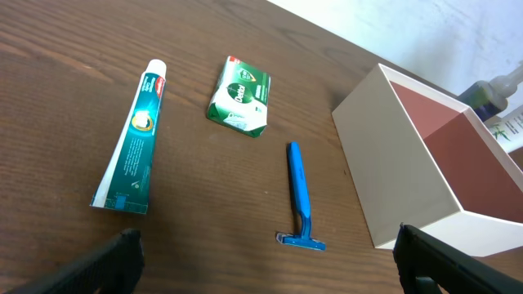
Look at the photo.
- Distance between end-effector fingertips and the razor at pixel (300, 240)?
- 13.3 cm.
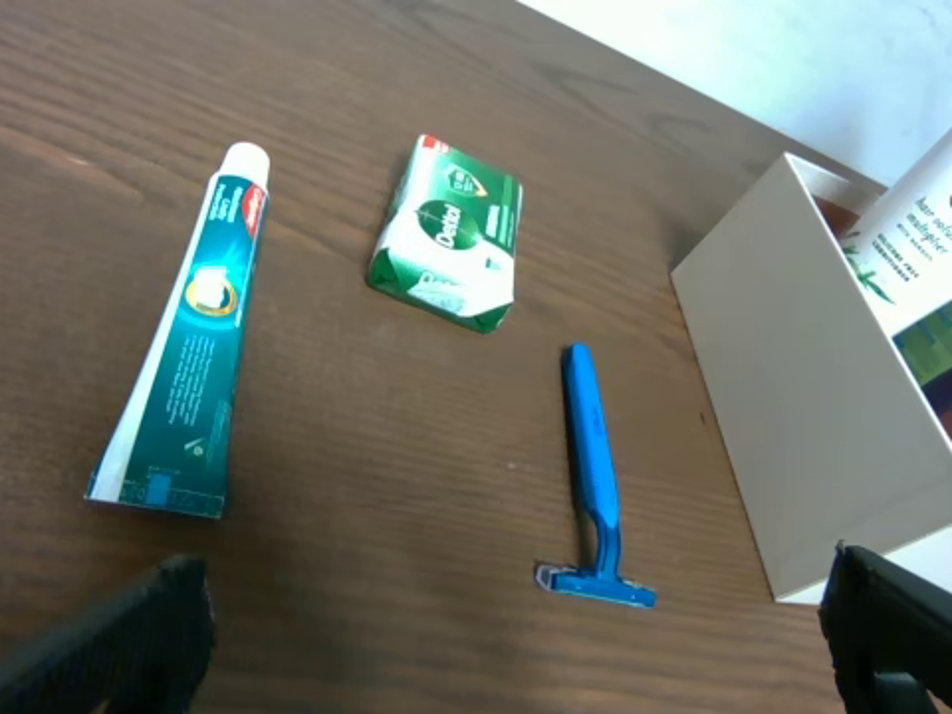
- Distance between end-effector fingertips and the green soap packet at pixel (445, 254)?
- 17.7 cm.
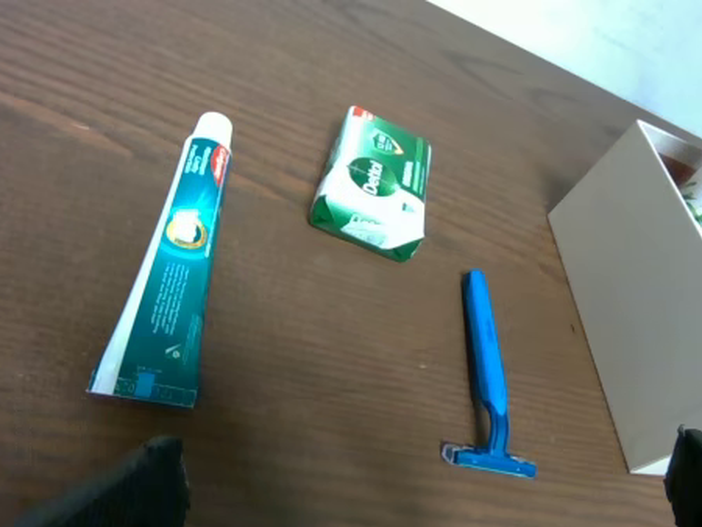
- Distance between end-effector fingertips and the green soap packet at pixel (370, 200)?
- 17.8 cm.
